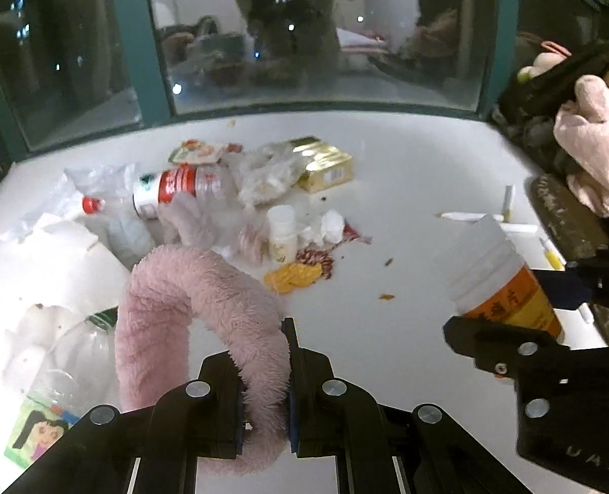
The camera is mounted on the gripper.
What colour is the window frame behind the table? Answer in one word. Green
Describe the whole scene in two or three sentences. A white surface in front of a window is cluttered with bottles, crumpled plastic and other small items. A black gripper in the foreground holds a fuzzy pink loop, and another black gripper on the right is by a white container with an orange label. Soft items are piled at the right edge, and the window shows reflections and small lights.
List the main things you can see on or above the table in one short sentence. There are a fuzzy pink loop, plastic bottles, a small white bottle, a shiny gold box, crumpled plastic, a white container with an orange label, some pen-like sticks and black grippers.
Tell me the distance from the viewpoint to pixel [27, 425]. Give it in inches. Approximately 5.3 in.
which one closer to camera, the gold box seen at [326, 166] or the small white pill bottle seen at [282, 232]? The small white pill bottle.
Which of pixel [362, 190] and pixel [265, 179] is at the greater distance from the camera? Pixel [362, 190].
